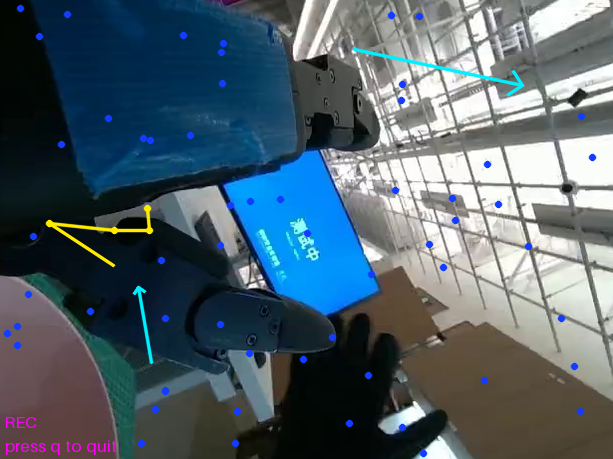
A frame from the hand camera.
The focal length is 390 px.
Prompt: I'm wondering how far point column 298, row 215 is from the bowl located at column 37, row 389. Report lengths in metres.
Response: About 0.99 m

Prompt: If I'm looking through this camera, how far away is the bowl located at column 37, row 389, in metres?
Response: About 0.28 m

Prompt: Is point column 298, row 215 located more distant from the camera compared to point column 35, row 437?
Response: Yes

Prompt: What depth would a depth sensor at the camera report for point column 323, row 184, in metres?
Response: About 1.24 m

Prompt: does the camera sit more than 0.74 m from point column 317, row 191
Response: Yes

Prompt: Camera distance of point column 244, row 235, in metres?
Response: About 1.23 m

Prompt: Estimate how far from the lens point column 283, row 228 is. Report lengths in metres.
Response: About 1.24 m

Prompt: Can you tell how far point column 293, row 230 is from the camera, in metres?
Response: About 1.24 m

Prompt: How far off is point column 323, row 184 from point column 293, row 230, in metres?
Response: About 0.17 m

